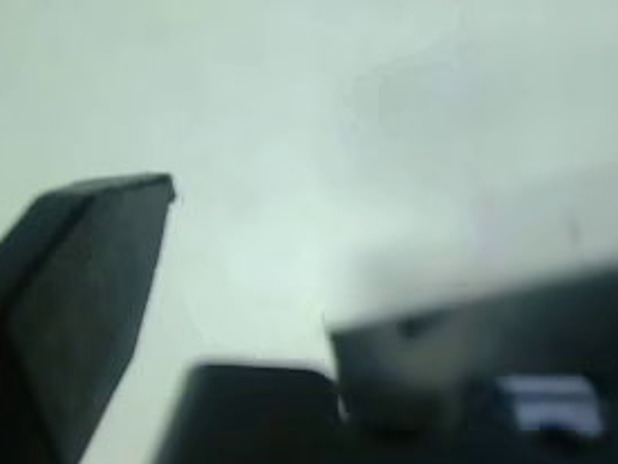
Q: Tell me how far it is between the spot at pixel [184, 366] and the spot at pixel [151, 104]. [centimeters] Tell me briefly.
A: It's about 7.7 centimeters.
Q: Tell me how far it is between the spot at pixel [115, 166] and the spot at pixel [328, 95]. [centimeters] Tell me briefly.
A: It's about 7.0 centimeters.
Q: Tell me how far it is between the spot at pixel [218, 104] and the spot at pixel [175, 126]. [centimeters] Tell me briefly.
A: It's about 1.5 centimeters.
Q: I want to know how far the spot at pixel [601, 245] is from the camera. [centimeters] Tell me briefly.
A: The camera is 13.5 centimeters from the spot at pixel [601, 245].
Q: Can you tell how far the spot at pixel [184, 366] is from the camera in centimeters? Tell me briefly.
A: Its depth is about 18.3 centimeters.
